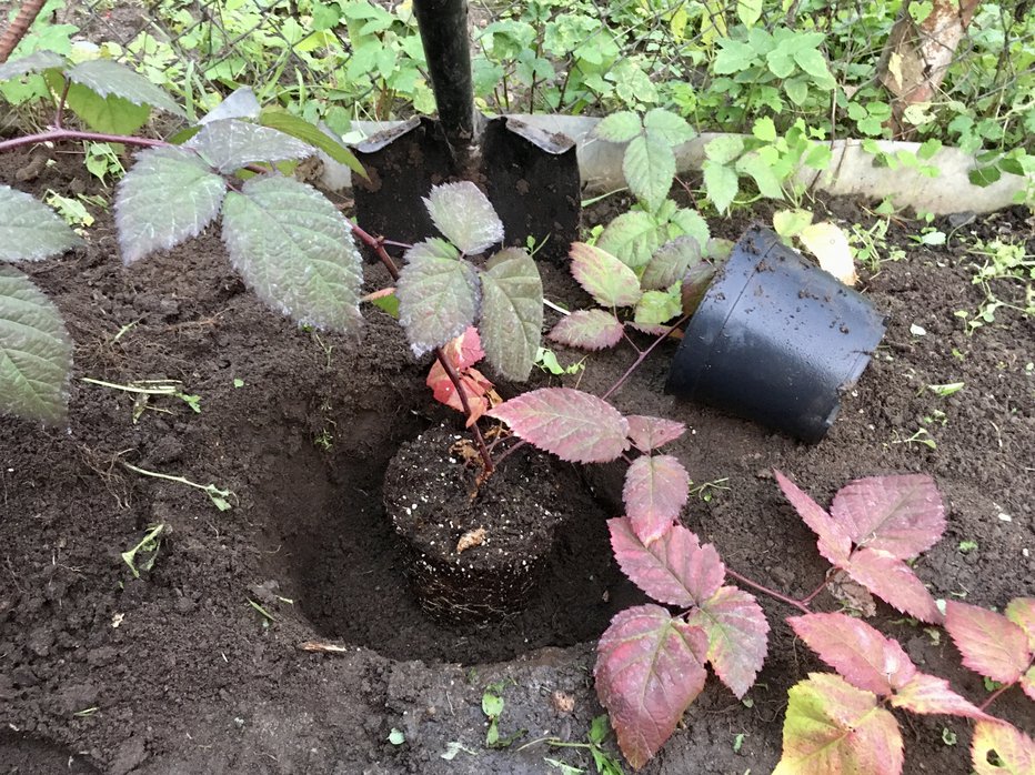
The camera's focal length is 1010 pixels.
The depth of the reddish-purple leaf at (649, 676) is 0.68 m.
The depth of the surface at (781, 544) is 0.79 m.
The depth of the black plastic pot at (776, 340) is 0.82 m.
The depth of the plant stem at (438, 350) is 0.66 m.
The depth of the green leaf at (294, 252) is 0.57 m.
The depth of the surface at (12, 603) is 0.73 m.
